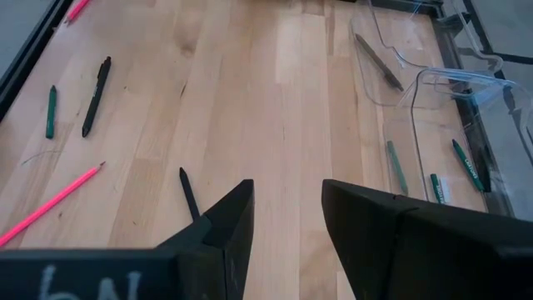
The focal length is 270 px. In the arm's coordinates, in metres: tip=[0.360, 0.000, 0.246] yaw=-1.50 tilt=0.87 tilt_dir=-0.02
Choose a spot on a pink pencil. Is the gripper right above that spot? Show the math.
Pink pencil: pixel (21, 226)
Going straight down, the gripper lands at: (254, 265)
Gap right in the image ≈ -0.275 m
Gap up in the image ≈ 0.037 m
Image right, in the arm's axes = (cos(yaw), sin(yaw)) = (cos(-1.50), sin(-1.50)) = (0.071, -0.997)
Image up, in the arm's axes = (-sin(yaw), cos(yaw)) = (0.997, 0.071)
Move = gap right × image right + gap up × image up = -0.275 × (0.071, -0.997) + 0.037 × (0.997, 0.071) = (0.017, 0.277) m
New position = tip + move = (0.360, 0.000) + (0.017, 0.277) = (0.377, 0.277) m
Length of the move = √(0.017² + 0.277²) = 0.278 m
Lined up (within 0.02 m)? 0.278 ≥ 0.02, so no
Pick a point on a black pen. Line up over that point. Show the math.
Black pen: pixel (106, 65)
Going straight down, the gripper lands at: (254, 265)
Gap right in the image ≈ -0.246 m
Gap up in the image ≈ 0.288 m
Image right, in the arm's axes = (cos(yaw), sin(yaw)) = (cos(-1.50), sin(-1.50)) = (0.071, -0.997)
Image up, in the arm's axes = (-sin(yaw), cos(yaw)) = (0.997, 0.071)
Move = gap right × image right + gap up × image up = -0.246 × (0.071, -0.997) + 0.288 × (0.997, 0.071) = (0.270, 0.266) m
New position = tip + move = (0.360, 0.000) + (0.270, 0.266) = (0.630, 0.266) m
Length of the move = √(0.270² + 0.266²) = 0.379 m
Lined up before moving (within 0.02 m)? 0.379 ≥ 0.02, so no
